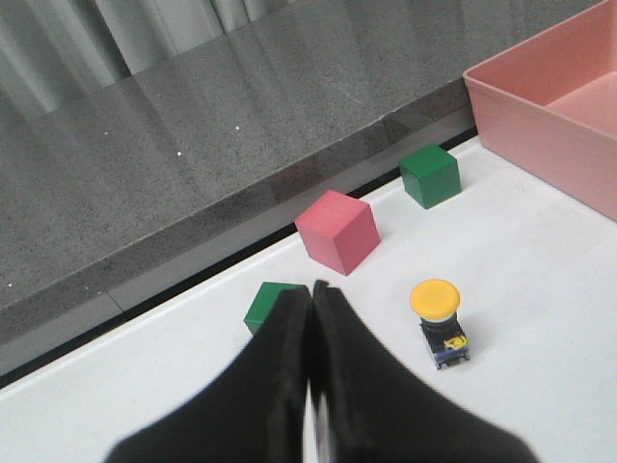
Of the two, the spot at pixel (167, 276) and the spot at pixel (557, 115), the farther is the spot at pixel (167, 276).
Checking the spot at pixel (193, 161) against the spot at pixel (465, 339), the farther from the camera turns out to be the spot at pixel (193, 161).
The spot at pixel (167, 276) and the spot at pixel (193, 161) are 15 centimeters apart.
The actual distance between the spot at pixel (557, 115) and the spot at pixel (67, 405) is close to 57 centimeters.
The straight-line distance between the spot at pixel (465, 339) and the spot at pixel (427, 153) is 24 centimeters.
